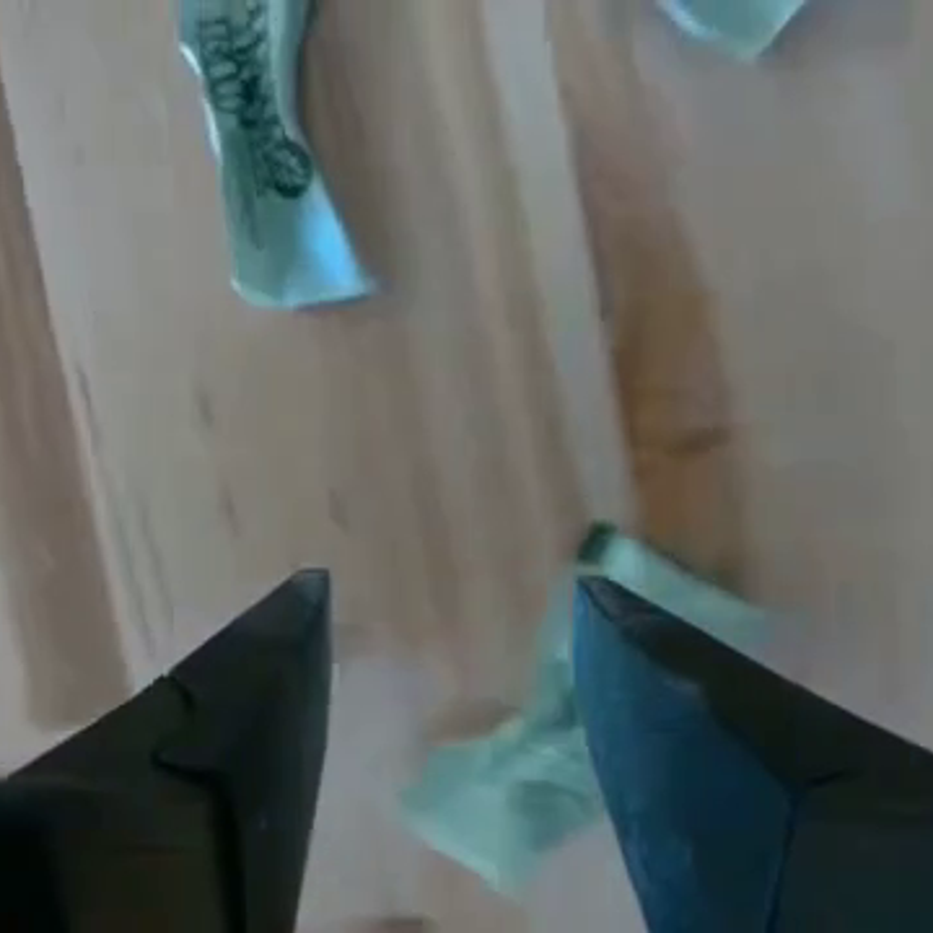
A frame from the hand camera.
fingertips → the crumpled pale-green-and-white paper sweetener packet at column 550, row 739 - 3.6 cm
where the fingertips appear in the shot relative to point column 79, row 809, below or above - above
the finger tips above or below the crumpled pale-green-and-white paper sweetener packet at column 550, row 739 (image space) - above
